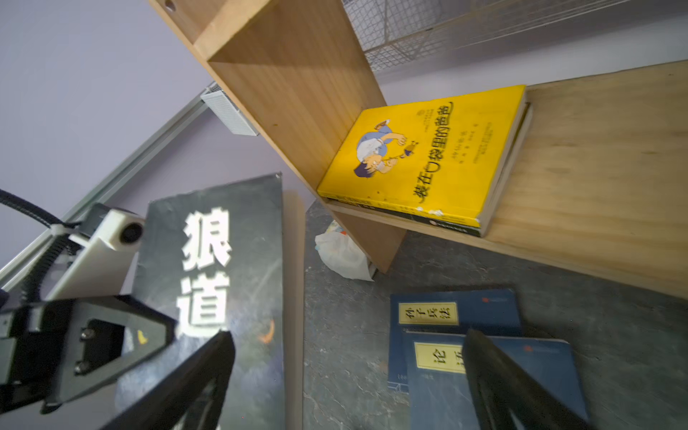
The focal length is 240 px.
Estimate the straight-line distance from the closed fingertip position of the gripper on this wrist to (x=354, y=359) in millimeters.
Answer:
375

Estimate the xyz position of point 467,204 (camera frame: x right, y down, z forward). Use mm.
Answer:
(97, -2, 197)

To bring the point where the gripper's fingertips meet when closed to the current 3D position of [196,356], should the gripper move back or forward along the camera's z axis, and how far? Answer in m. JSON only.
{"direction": "back", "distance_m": 0.018}

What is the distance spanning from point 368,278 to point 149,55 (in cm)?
62.2

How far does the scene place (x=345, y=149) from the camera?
347 millimetres

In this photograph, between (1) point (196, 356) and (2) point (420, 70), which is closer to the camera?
(1) point (196, 356)

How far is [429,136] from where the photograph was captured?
0.264m

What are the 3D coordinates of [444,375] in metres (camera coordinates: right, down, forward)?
(0.125, 0.205, 0.314)

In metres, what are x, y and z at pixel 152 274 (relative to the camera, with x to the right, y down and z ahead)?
(-0.166, 0.054, 0.205)

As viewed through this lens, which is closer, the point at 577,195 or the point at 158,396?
the point at 158,396

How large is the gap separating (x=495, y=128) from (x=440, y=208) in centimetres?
8.7

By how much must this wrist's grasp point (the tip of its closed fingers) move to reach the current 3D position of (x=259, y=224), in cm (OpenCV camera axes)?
(-6.7, -3.8, 9.0)

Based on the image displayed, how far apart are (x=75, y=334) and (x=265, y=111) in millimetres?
240

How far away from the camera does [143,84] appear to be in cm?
50.3

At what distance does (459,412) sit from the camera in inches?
11.53

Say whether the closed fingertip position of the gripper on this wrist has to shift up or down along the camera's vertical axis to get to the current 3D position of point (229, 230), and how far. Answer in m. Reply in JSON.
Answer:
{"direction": "up", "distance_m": 0.033}

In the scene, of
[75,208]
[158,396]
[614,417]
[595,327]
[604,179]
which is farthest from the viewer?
[75,208]

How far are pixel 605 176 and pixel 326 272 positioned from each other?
0.483 meters

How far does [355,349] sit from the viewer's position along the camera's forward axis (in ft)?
1.390

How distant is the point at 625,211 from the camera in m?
0.164

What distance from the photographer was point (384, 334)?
1.355 ft

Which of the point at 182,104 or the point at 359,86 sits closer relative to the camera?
the point at 359,86

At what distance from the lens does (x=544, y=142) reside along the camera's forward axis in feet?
0.740

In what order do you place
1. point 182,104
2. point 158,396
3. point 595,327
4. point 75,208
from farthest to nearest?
point 182,104 → point 75,208 → point 595,327 → point 158,396

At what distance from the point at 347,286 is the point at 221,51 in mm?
426

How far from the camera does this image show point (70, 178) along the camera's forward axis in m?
0.459

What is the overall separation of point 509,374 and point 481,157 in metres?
0.180
